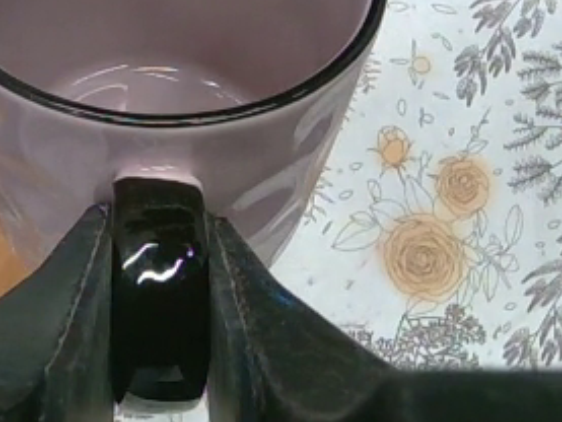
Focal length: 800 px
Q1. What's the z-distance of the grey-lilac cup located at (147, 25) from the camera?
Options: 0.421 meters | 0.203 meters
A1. 0.203 meters

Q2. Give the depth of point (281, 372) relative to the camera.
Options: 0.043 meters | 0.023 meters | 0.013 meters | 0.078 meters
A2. 0.078 meters

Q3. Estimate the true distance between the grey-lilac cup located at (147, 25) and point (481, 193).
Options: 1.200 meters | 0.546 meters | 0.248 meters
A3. 0.248 meters

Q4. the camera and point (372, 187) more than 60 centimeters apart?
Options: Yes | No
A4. No

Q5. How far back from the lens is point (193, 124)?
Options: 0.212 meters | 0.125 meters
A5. 0.125 meters

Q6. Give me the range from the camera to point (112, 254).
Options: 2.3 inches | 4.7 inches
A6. 4.7 inches

